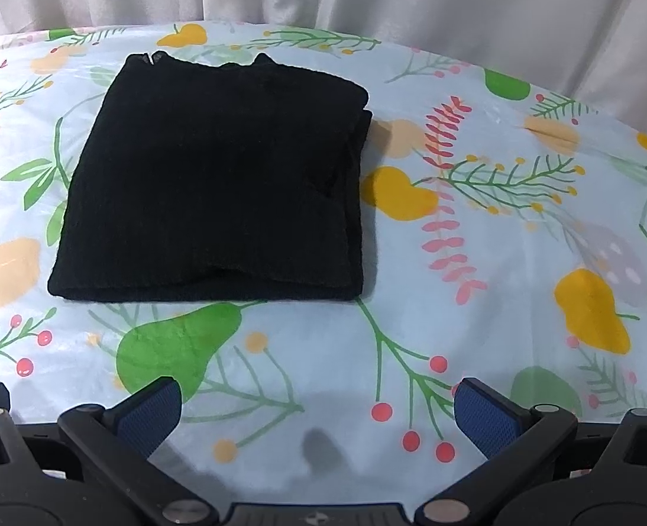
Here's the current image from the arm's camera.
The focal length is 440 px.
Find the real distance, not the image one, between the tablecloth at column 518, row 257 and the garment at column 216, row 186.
Roughly 235 mm.
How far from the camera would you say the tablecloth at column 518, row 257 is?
Approximately 335 mm.
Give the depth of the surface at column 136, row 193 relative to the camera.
Approximately 291 mm.
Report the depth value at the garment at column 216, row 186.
Depth: 293 mm.
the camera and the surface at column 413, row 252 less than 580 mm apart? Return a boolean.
true
